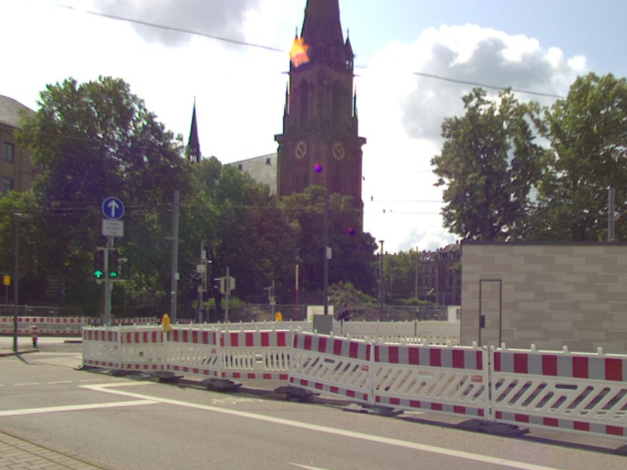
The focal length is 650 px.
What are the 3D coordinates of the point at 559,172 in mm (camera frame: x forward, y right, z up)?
(48613, 18973, 4696)

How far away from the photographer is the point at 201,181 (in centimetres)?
6496

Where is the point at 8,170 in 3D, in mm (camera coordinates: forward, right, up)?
(71548, -31295, 6299)

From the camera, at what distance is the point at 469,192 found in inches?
2005

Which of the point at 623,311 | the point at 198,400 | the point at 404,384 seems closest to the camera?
the point at 198,400

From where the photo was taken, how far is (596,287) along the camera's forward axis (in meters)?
12.2

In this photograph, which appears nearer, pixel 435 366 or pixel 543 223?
pixel 435 366

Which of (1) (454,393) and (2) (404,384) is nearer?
(1) (454,393)

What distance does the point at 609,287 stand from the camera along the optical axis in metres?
12.2

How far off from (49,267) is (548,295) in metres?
48.4

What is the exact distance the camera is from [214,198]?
69.3m

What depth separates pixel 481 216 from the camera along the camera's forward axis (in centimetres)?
5115

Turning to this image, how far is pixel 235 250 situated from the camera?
6918 cm

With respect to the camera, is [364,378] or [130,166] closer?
[364,378]

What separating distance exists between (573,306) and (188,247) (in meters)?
47.8

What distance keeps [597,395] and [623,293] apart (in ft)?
6.71

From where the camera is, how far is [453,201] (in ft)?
177

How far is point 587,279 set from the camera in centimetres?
1228

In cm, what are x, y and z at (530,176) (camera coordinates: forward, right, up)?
(5571, 1910, 503)

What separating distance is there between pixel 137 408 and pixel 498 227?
55882mm

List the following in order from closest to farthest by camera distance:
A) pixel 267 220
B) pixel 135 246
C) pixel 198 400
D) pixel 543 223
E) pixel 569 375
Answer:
1. pixel 569 375
2. pixel 198 400
3. pixel 543 223
4. pixel 135 246
5. pixel 267 220

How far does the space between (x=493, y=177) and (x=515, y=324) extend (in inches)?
1646

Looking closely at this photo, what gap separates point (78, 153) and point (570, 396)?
1898 inches
